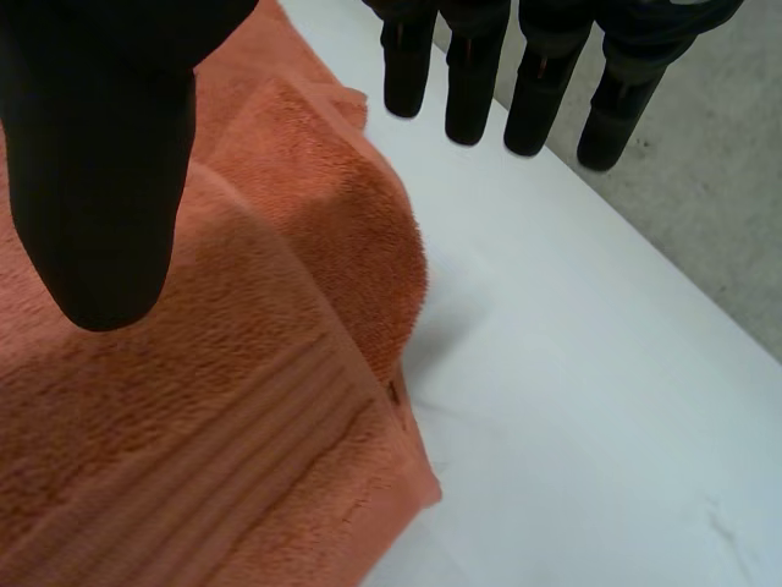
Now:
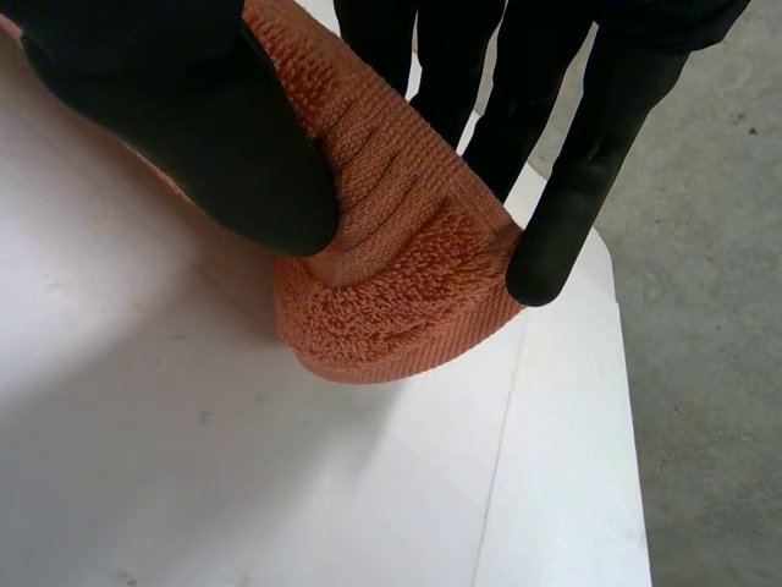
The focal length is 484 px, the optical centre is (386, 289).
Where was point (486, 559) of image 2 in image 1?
out of view
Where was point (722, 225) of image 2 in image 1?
out of view
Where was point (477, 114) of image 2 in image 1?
[703, 292]
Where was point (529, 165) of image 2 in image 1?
[769, 354]
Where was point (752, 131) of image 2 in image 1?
out of view
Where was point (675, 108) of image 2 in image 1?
out of view
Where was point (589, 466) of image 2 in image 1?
out of view
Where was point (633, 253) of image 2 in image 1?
out of view
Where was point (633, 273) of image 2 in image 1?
out of view
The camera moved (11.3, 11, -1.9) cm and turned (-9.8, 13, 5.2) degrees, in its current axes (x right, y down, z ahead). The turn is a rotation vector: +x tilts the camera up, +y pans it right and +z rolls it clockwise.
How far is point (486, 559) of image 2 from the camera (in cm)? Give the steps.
In image 1: out of view, so can't triangulate
Depth ≈ 21.4 cm
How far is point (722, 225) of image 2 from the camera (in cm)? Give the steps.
In image 1: out of view, so can't triangulate
Depth ≈ 63.1 cm
